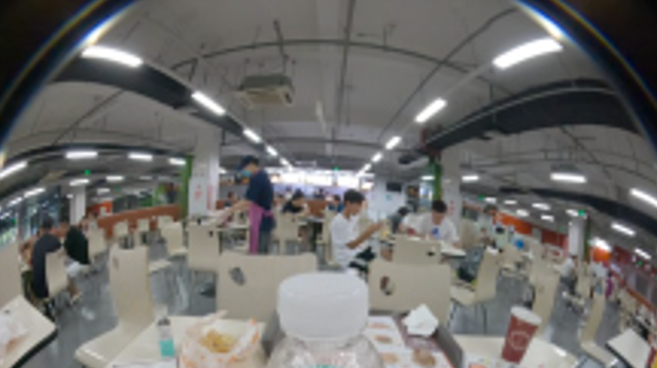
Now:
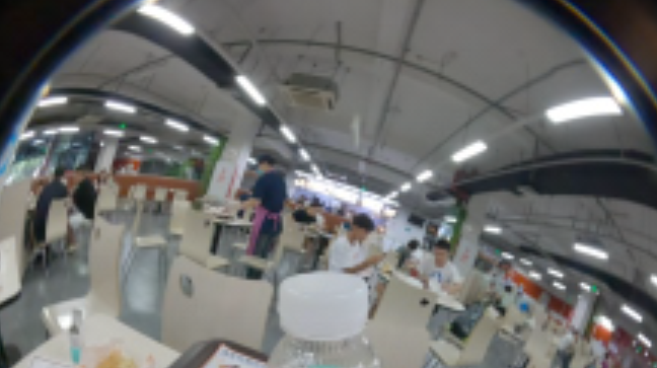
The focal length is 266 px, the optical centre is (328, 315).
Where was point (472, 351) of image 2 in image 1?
[483, 290]
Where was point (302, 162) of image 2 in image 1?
[271, 159]
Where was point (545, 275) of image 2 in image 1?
[532, 210]
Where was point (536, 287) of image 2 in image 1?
[526, 224]
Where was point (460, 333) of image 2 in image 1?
[467, 276]
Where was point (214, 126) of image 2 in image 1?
[176, 147]
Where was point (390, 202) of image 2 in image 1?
[365, 175]
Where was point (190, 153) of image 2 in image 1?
[157, 180]
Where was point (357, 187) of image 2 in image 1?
[329, 169]
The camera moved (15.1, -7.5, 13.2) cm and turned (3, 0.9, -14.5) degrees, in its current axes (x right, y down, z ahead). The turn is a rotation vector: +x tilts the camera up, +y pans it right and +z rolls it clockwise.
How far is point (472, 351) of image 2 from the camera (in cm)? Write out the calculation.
In image 1: (483, 290)
Lens distortion: too large to triangulate
Depth ≈ 176.6 cm
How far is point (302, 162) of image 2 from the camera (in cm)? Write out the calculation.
In image 1: (271, 159)
Lens distortion: too large to triangulate
Depth ≈ 687.2 cm
